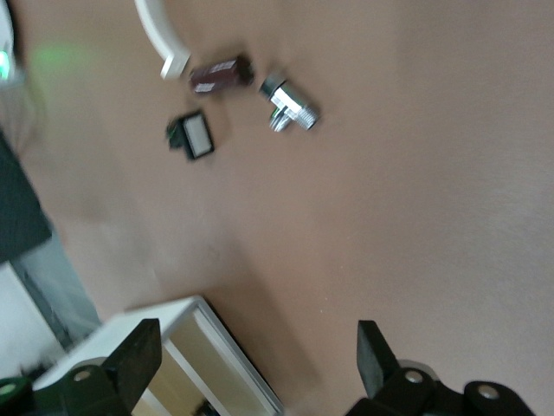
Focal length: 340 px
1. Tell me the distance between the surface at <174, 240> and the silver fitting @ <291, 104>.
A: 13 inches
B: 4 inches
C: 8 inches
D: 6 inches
A
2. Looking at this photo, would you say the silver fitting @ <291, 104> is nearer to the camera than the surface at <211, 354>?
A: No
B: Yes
B
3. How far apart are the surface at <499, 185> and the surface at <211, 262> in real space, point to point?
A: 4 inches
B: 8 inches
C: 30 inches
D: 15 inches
D
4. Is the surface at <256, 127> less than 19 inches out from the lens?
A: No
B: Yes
B
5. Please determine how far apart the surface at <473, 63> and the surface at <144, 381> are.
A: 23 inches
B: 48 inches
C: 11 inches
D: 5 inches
C
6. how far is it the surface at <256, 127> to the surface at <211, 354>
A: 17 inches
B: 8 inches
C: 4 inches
A
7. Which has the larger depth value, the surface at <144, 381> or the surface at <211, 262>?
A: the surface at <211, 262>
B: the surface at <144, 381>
A
